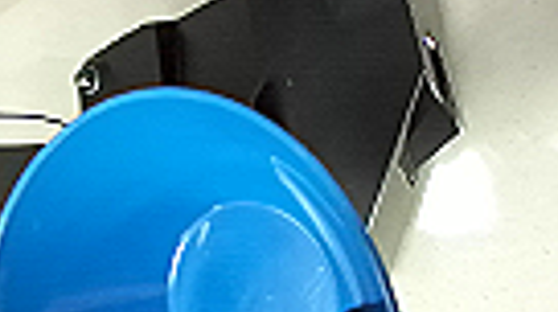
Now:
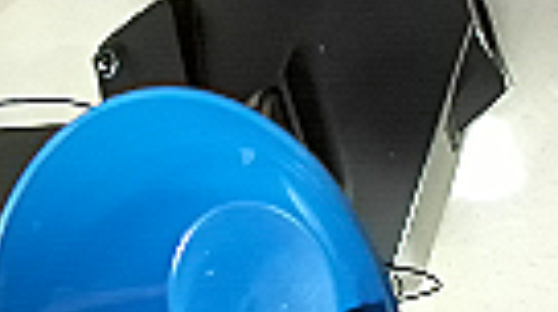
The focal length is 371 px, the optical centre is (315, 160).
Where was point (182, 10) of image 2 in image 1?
[166, 36]
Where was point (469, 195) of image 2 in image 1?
[428, 226]
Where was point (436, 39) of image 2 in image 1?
[392, 82]
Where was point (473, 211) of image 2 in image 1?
[433, 243]
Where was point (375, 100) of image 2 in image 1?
[335, 134]
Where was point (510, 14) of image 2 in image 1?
[471, 61]
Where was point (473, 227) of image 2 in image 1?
[432, 259]
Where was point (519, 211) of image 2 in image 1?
[474, 245]
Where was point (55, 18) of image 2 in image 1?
[45, 30]
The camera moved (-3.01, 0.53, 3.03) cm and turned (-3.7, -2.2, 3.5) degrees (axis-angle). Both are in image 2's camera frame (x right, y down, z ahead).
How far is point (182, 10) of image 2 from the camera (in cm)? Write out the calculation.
Same point in image 1: (166, 36)
Lens distortion: small
With the camera's turn undone = (166, 36) rotated by (3.7, 2.2, -3.5) degrees = (171, 20)
Parallax in x = 171 - 182 = -11 px
Pixels from centre = 171 - 315 = -144 px
Depth = (focal length * move right - pixels from centre * move ahead) / parallax = (371 * (-3.01) - (-144) * 3.03) / (-11) = (-1116.71 - (-436.32)) / (-11) = -680.39 / (-11) = 61.9 cm
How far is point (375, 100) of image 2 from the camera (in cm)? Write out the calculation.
Same point in image 1: (335, 134)
Lens distortion: small
With the camera's turn undone = (335, 134) rotated by (3.7, 2.2, -3.5) degrees = (347, 108)
Parallax in x = 347 - 375 = -28 px
Pixels from centre = 347 - 315 = 32 px
Depth = (focal length * move right - pixels from centre * move ahead) / parallax = (371 * (-3.01) - 32 * 3.03) / (-28) = (-1116.71 - 96.96) / (-28) = -1213.67 / (-28) = 43.3 cm
